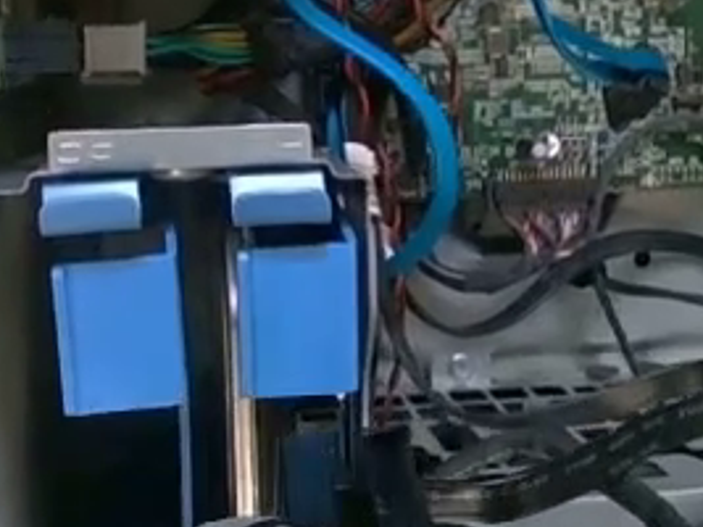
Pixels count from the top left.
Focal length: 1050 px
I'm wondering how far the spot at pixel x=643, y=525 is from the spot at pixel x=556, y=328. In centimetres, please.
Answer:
9.6 cm.
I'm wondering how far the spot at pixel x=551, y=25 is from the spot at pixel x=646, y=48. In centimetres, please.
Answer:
3.4 cm.
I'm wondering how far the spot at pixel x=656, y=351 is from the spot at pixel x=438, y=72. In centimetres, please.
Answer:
12.0 cm.
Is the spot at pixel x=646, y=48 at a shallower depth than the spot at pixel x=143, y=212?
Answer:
Nope.
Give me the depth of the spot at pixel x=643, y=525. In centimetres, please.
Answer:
26.1 cm.
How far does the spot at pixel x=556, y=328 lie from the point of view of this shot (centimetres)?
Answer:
34.8 cm.
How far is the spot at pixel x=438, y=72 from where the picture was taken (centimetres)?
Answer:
31.4 cm.
